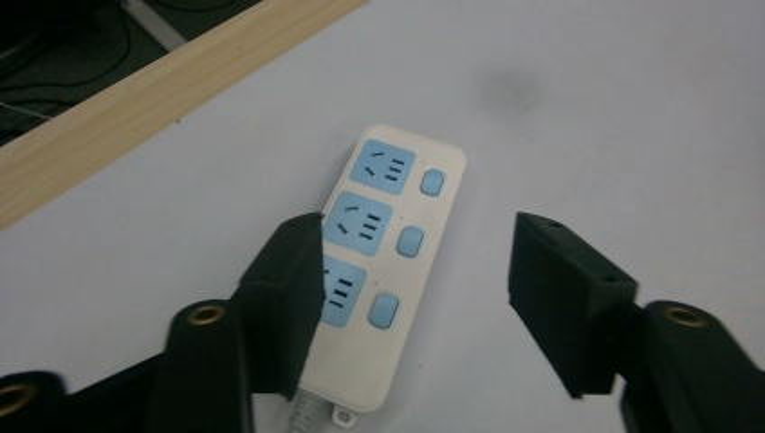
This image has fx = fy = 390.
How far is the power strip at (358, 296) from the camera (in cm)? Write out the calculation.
Physical span ≈ 16.4 cm
Endpoints: (325, 397), (413, 133)
Span in the image = sqrt((413 - 325)^2 + (397 - 133)^2) = 278 px
Distance = focal length * physical span / span in the image = 390 * 16.4 / 278 = 23.0 cm
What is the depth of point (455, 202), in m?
0.267
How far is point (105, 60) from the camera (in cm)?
125.3
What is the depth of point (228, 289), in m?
0.240
